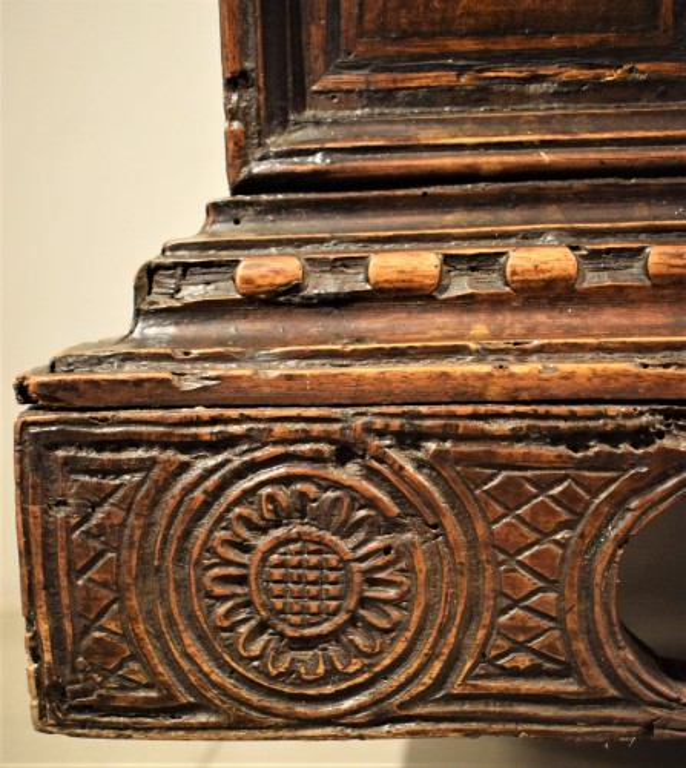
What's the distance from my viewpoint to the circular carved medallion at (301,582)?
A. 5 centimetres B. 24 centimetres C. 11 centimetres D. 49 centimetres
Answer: D
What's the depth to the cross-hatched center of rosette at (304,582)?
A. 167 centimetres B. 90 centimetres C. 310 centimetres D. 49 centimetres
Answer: D
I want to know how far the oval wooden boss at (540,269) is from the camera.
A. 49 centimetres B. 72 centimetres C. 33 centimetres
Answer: A
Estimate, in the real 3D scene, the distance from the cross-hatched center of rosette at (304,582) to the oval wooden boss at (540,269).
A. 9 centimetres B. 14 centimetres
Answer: B
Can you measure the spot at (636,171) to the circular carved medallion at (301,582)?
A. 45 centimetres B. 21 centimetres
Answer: B
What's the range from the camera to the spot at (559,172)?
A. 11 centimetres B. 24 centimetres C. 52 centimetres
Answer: C
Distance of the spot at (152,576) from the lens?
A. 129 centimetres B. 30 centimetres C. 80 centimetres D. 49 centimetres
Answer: D
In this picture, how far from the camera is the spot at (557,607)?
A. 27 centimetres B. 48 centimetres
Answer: B
